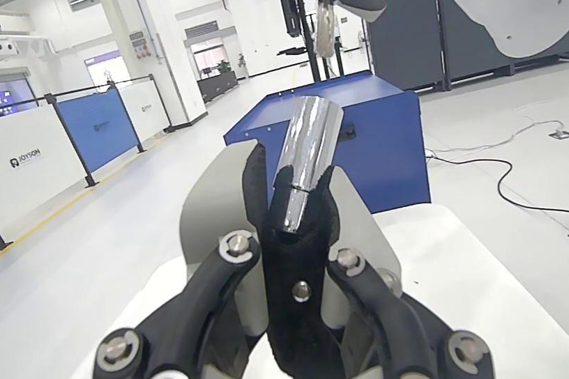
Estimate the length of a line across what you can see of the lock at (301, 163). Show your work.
True span ≈ 1.8 cm
Edge pixels: (280, 158), (325, 170)
Span in pixels = sqrt((325 - 280)^2 + (170 - 158)^2) = 47 px
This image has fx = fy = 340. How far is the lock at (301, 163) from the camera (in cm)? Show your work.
Depth = focal length * true span / span in pixels = 340 * 1.8 / 47 = 13.0 cm
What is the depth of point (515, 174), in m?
1.88
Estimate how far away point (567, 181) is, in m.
1.67
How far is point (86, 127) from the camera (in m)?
4.31
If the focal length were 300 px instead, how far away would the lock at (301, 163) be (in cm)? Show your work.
Depth = focal length * true span / span in pixels = 300 * 1.8 / 47 = 11.5 cm
